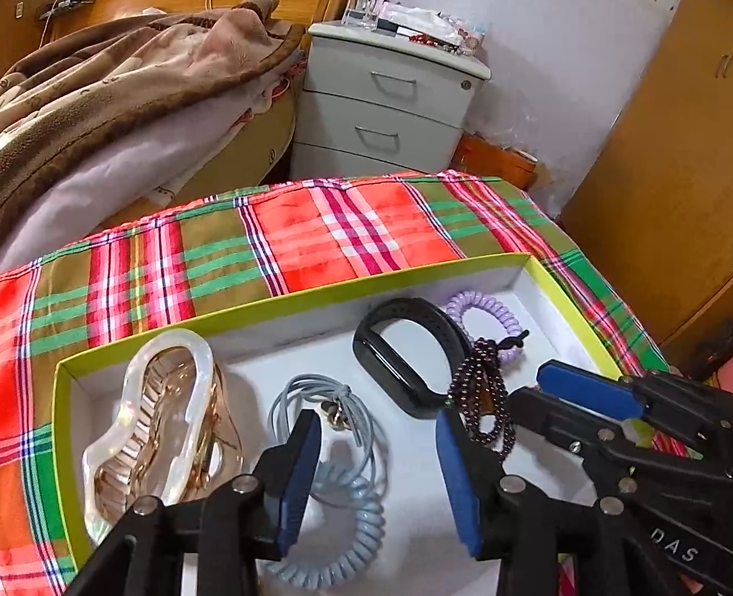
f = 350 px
Tell me which of the spot at pixel (559, 536) and the spot at pixel (304, 311) sits nearer to the lens.
spot at pixel (559, 536)
Tell me which of the spot at pixel (572, 428) and the spot at pixel (606, 468) sits nearer to the lens.
spot at pixel (606, 468)
Tell me which of the spot at pixel (212, 334) and the spot at pixel (239, 174) sits nearer to the lens.
spot at pixel (212, 334)
How far do you reckon the spot at pixel (239, 174) is from the spot at pixel (559, 536)? Give it in cm.
70.5
What's the range from the camera to the spot at pixel (502, 282)? Give it in cm.
22.2
